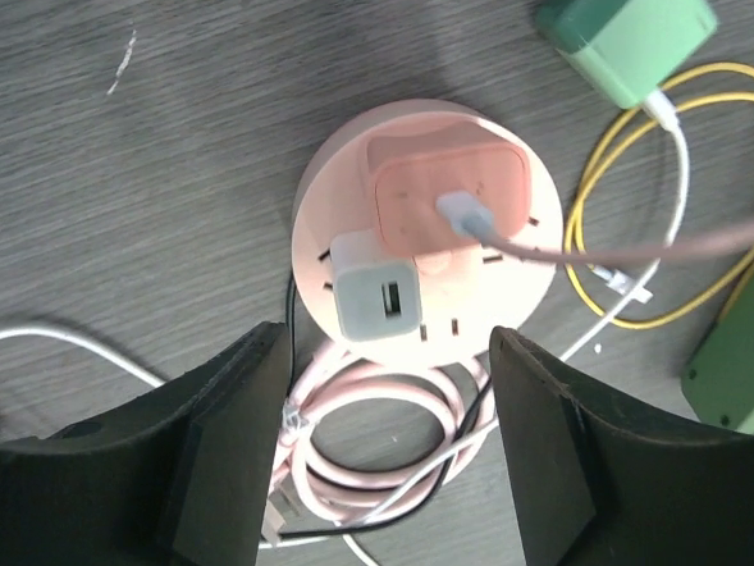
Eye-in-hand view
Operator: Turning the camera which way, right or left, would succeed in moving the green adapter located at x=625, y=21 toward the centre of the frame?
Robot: Right.
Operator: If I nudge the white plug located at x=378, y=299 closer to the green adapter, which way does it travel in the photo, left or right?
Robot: Right.
